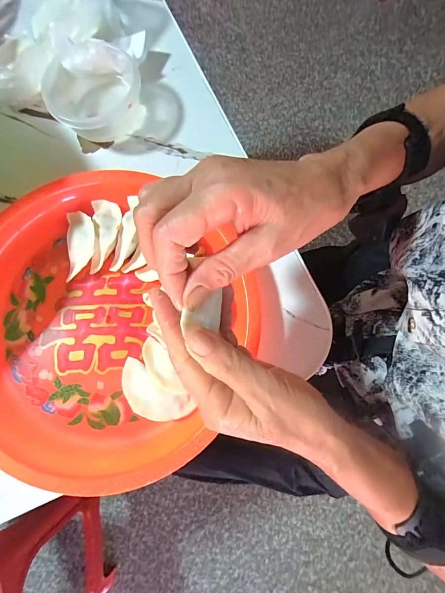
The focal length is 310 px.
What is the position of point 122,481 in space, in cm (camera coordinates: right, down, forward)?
(-8.5, 15.8, 26.7)

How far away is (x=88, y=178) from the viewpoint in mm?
327

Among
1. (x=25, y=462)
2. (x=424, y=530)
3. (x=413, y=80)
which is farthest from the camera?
(x=413, y=80)

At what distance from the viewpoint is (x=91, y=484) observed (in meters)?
0.268

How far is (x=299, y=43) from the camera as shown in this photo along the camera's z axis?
1.039 meters

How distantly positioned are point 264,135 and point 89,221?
92.2 cm

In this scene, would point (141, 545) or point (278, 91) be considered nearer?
point (141, 545)

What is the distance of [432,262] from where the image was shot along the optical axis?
22.2cm

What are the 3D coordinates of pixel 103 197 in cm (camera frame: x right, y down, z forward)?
(-12.8, -10.7, 33.7)

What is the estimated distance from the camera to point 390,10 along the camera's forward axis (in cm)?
100.0

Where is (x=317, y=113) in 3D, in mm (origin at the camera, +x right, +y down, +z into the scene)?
(316, -605, 1039)

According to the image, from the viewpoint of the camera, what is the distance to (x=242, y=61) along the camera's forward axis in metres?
1.079

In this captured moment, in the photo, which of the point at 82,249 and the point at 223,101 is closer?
the point at 82,249

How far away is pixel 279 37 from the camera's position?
3.414 ft

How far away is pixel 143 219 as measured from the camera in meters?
0.175

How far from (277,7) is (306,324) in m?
1.226

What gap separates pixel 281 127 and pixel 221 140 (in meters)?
0.820

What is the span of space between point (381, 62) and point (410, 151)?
1064 millimetres

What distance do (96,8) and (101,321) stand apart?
0.350 m

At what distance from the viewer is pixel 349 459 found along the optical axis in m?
0.208

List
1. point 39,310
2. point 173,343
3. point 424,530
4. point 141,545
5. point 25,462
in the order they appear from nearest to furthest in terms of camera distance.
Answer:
point 173,343 → point 424,530 → point 25,462 → point 39,310 → point 141,545

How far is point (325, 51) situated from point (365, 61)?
132mm

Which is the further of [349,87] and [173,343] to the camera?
[349,87]
